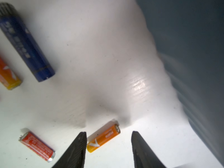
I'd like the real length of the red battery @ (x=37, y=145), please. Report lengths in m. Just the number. 0.043
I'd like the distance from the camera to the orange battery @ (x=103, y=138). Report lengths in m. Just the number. 0.103
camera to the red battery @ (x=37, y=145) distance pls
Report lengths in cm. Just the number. 10.5
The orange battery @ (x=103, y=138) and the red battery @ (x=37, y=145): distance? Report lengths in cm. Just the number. 7.5
